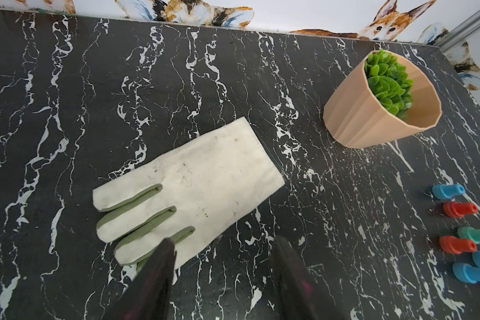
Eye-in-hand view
1. The gripper tips — how far from the green succulent?
Looks like 345 millimetres.
2. how much further forward from the fingertips to the potted plant
Looks like 230 millimetres.
3. Does aligning the hand with the potted plant involve moving right?
yep
